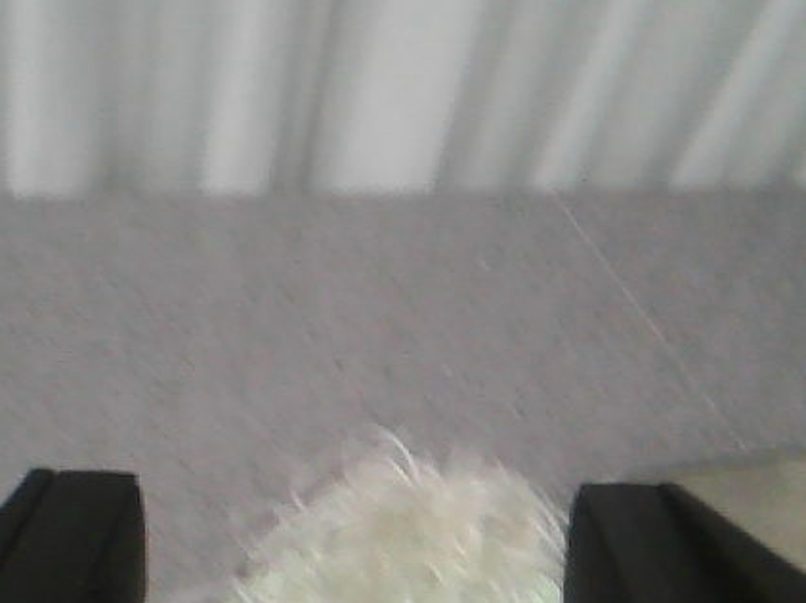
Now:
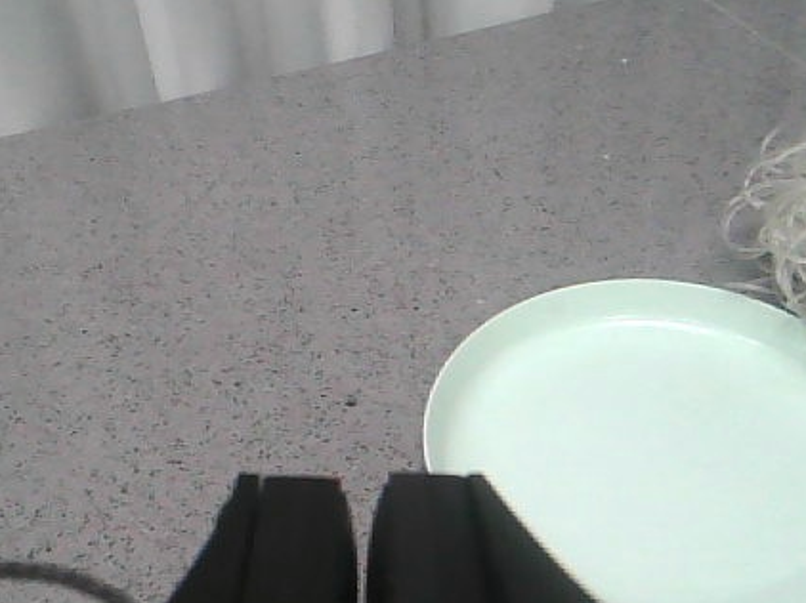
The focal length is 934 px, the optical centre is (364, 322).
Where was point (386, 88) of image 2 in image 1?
[250, 234]
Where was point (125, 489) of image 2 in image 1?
out of view
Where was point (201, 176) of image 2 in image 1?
[32, 293]
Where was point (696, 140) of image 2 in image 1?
[530, 371]
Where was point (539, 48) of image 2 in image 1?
[407, 227]
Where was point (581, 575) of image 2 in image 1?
out of view
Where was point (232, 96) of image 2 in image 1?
[88, 202]
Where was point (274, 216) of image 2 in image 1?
[99, 362]
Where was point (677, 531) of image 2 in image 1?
out of view
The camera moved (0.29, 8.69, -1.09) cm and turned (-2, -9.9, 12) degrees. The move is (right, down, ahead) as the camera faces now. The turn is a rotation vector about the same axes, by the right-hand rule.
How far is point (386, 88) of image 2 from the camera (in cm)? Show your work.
Same point in image 1: (250, 234)
Lens distortion: small
Corrected for the turn = (250, 234) rotated by (2, 9.9, -12) degrees = (392, 211)
Disparity in y = 211 − 88 = 123 px
Pixels from centre = 211 − 322 = -111 px
Depth = (focal length × move down − pixels from centre × move ahead) / disparity = (934 × 8.69 − (-111) × (-1.09)) / 123 = (8116.46 − 120.99) / 123 = 7995.47 / 123 = 65.0 cm
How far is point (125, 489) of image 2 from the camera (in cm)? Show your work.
Same point in image 1: out of view, so can't triangulate
Depth by eye ≈ 40.5 cm
